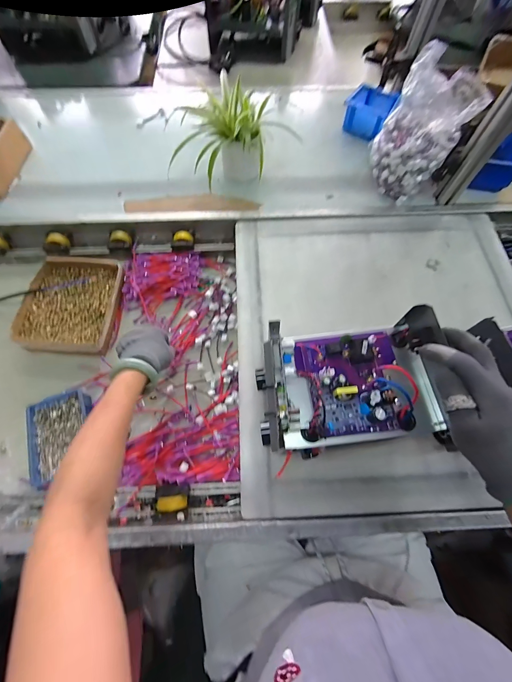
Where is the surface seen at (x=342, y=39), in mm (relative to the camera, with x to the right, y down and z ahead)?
(366, -1272, 1179)

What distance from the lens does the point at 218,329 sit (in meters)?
0.623

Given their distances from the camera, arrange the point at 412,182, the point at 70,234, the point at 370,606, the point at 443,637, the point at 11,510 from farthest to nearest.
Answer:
the point at 70,234 → the point at 412,182 → the point at 11,510 → the point at 370,606 → the point at 443,637

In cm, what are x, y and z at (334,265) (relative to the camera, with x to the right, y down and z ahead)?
(17.3, -16.8, 62.3)

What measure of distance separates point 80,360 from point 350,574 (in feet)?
2.052

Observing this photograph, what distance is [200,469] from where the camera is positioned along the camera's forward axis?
0.505 m

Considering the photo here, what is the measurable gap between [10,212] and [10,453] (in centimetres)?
52.8

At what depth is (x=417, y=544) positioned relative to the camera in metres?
0.500

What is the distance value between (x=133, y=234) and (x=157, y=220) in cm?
6.9

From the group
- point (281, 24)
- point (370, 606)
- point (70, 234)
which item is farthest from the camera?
point (281, 24)

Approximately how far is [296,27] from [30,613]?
1.427m

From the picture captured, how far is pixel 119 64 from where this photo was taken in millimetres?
898

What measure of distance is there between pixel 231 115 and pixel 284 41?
0.538 metres

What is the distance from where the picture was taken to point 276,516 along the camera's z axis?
17.11 inches

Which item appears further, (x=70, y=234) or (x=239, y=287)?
(x=70, y=234)

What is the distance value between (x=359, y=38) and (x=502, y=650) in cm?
177.8

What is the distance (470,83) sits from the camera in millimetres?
526

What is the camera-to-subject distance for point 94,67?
0.914 meters

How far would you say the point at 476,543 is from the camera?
0.713m

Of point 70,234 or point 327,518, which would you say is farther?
point 70,234

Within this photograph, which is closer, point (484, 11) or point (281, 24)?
point (484, 11)

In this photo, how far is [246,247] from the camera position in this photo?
62.8cm

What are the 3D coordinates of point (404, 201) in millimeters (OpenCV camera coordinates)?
(344, -324, 652)
